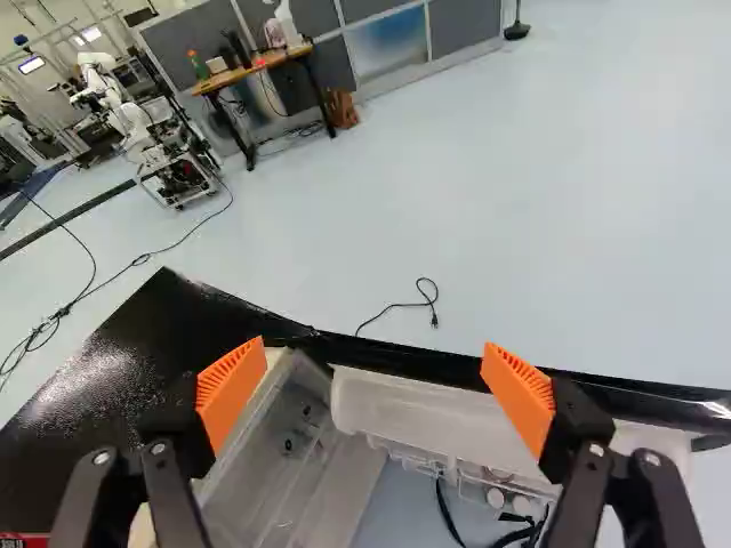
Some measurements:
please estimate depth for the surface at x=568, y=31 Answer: That's 3.04 m.
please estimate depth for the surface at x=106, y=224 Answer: That's 2.76 m.
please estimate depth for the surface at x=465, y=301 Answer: That's 1.28 m.
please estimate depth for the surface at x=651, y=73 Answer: That's 2.07 m.
